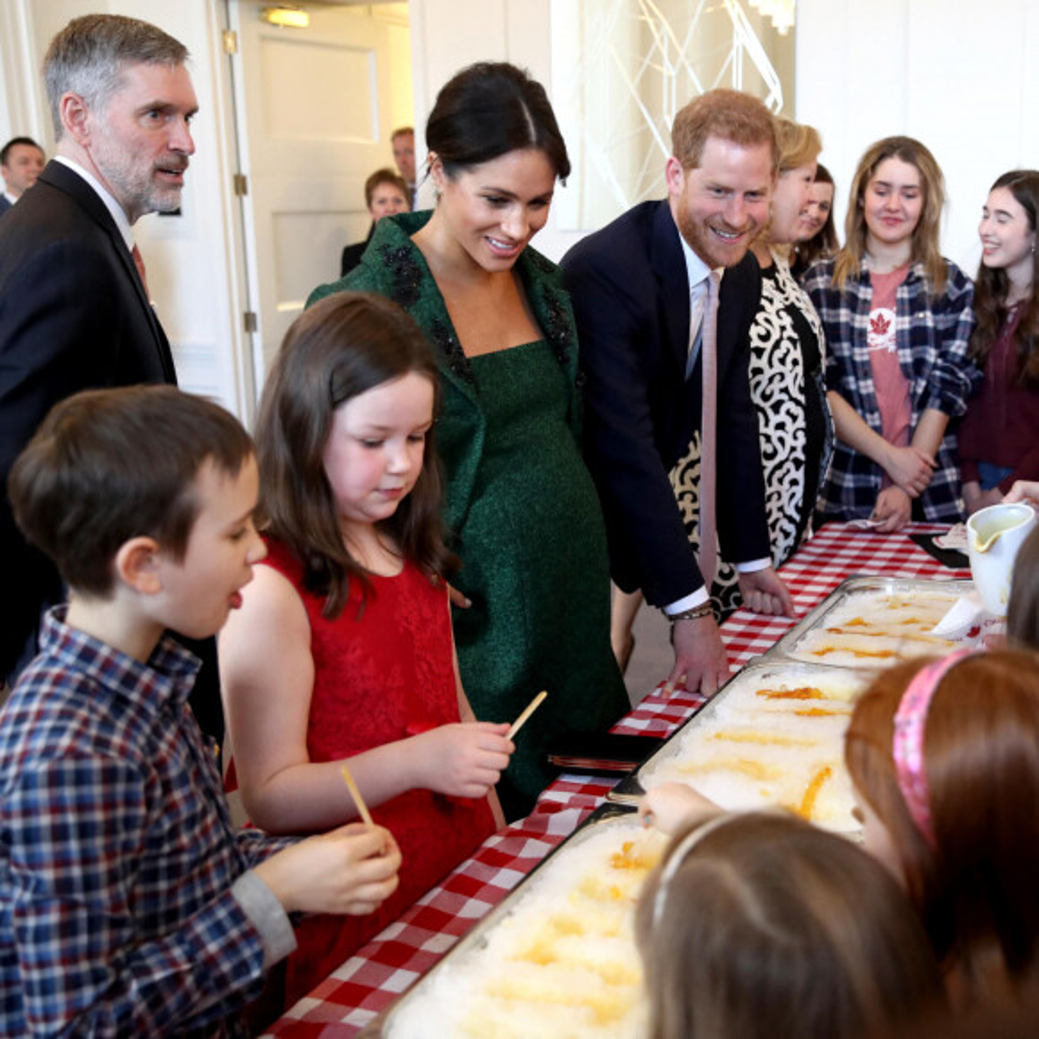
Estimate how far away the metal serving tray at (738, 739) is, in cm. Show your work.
Edge pixels: (638, 777), (848, 777)
Real span ≈ 27.4 cm
Apparent span = 848 - 638 = 210 px
Focal length ≈ 1200 px
Distance from the camera = focal length · real span / apparent span = 1200 · 27.4 / 210 = 156.6 cm
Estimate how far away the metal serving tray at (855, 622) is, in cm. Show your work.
Edge pixels: (783, 636), (963, 643)
Real span ≈ 30.3 cm
Apparent span = √((963 - 783)² + (643 - 636)²) = 180 px
Distance from the camera = focal length · real span / apparent span = 1200 · 30.3 / 180 = 202.0 cm
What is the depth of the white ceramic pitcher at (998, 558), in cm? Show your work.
Edge pixels: (1022, 502), (986, 612)
Real span ≈ 15.7 cm
Apparent span = √((1022 - 986)² + (612 - 502)²) = 116 px
Distance from the camera = focal length · real span / apparent span = 1200 · 15.7 / 116 = 162.4 cm
